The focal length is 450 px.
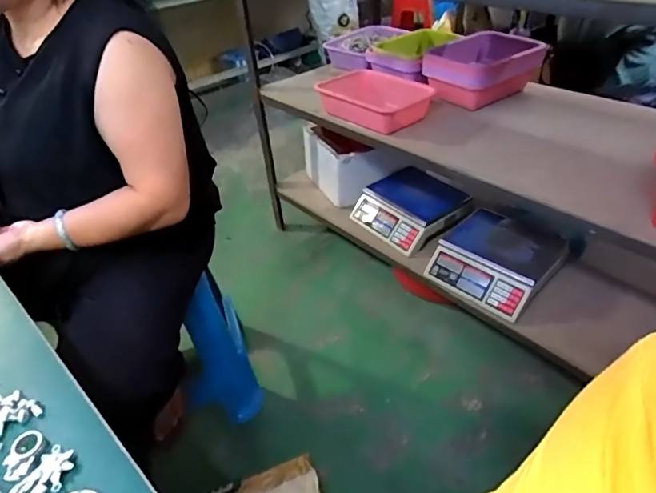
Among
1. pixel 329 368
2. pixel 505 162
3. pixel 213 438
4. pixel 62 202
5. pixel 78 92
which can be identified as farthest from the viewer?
pixel 329 368

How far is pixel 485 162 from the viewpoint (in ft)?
3.192

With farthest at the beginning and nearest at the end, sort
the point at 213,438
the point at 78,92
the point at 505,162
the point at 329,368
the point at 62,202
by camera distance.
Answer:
the point at 329,368
the point at 213,438
the point at 505,162
the point at 62,202
the point at 78,92

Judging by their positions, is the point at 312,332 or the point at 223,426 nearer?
the point at 223,426

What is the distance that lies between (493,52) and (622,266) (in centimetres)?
66.6

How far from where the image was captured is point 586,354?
1.011m

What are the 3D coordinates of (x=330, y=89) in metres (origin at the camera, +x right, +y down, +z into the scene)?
(0.007, -0.409, 1.172)

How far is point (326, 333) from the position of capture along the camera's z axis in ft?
4.418

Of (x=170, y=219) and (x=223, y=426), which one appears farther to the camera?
(x=223, y=426)

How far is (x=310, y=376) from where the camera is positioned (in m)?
1.263

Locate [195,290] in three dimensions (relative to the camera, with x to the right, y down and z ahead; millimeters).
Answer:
(-304, 100, 1034)

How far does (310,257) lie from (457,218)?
2.086 ft

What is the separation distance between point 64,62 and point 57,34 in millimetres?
53

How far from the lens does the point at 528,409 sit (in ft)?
3.729

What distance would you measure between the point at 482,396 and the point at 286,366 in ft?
1.753

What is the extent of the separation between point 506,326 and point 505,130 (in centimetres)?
47.0

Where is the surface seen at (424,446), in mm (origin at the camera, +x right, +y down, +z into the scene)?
(225, 466, 1051)

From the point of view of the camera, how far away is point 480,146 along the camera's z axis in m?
1.023

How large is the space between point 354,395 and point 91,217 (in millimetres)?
836

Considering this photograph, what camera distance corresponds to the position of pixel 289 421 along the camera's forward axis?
1196 mm

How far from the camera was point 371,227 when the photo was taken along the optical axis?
1399 millimetres

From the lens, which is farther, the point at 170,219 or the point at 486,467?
the point at 486,467

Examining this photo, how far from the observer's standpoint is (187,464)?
103.0cm
